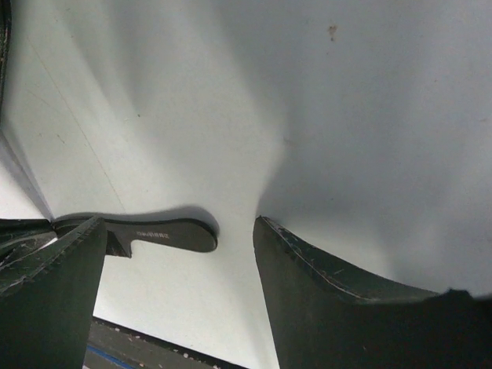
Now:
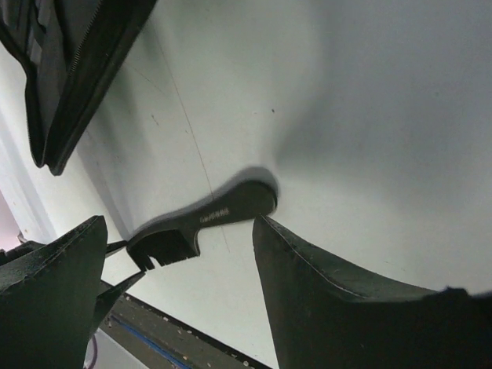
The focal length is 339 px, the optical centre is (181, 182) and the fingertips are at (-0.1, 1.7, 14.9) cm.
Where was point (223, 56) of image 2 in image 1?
[94, 75]
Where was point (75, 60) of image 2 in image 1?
out of view
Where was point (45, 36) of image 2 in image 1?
out of view
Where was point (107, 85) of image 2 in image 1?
out of view
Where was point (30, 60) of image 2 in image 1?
out of view
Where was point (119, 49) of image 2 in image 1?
out of view
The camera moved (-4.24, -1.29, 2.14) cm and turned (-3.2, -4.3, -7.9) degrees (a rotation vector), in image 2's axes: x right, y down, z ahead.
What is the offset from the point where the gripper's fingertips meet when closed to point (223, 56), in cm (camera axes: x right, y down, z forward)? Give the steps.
In image 1: (94, 75)
Lens distortion: small
With the camera's turn undone = (94, 75) rotated by (3.2, 4.3, 7.9) degrees = (136, 46)
Parallax in x = 136 − 223 = -87 px
Pixels from centre = 136 − 181 = -45 px
Depth = (focal length × move right − pixels from centre × move ahead) ÷ parallax = (339 × (-4.24) − (-45) × 2.14) ÷ (-87) = (-1437.36 − (-96.3)) ÷ (-87) = -1341.06 ÷ (-87) = 15.4 cm
Right of the camera = (x − centre x) × depth ÷ focal length = (223 − 181) × 15.4 ÷ 339 = 1.9 cm
Down from the camera = (y − centre y) × depth ÷ focal length = (56 − 182) × 15.4 ÷ 339 = -5.7 cm
Offset = (right, down, depth) − fingertips = (1.9, -5.7, 15.4) − (-0.1, 1.7, 14.9) = (2.0, -7.4, 0.5) cm
Would closing now pinch that exact spot? no
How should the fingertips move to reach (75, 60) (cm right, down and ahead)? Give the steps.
In image 1: out of view, so can't triangulate
Estimated depth ≈ 15.5 cm
Right of the camera = (x − centre x) × depth ÷ focal length = (75 − 181) × 15.5 ÷ 339 = -4.8 cm
Down from the camera = (y − centre y) × depth ÷ focal length = (60 − 182) × 15.5 ÷ 339 = -5.6 cm
Offset = (right, down, depth) − fingertips = (-4.8, -5.6, 15.5) − (-0.1, 1.7, 14.9) = (-4.7, -7.3, 0.6) cm
Would closing now pinch that exact spot? no
